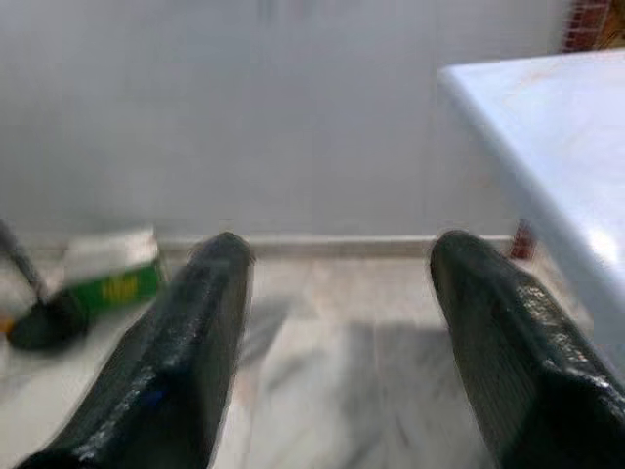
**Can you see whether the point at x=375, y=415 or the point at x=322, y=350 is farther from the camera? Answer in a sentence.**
In this photo, of the point at x=375, y=415 and the point at x=322, y=350, the more distant one is the point at x=322, y=350.

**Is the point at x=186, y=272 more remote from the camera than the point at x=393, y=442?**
Nope.

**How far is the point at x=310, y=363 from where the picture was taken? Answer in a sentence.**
The distance between the lens and the point at x=310, y=363 is 106.5 cm.

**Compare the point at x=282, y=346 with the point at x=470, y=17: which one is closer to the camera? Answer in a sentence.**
Between the point at x=282, y=346 and the point at x=470, y=17, the one that comes first in depth is the point at x=470, y=17.

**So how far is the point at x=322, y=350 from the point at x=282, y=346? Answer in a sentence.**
The distance of the point at x=322, y=350 from the point at x=282, y=346 is about 11.6 cm.

